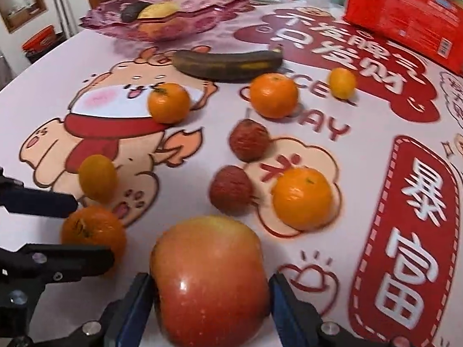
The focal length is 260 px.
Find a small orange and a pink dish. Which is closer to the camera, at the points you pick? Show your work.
Small orange: pixel (301, 194), depth ~ 14.6 cm
Pink dish: pixel (205, 1), depth ~ 35.0 cm
Comparison: 14.6 < 35.0
Closer: small orange
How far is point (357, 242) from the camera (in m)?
0.159
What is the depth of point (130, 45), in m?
0.330
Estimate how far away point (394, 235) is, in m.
0.158
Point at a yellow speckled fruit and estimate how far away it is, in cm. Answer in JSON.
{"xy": [99, 179], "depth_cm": 17.6}
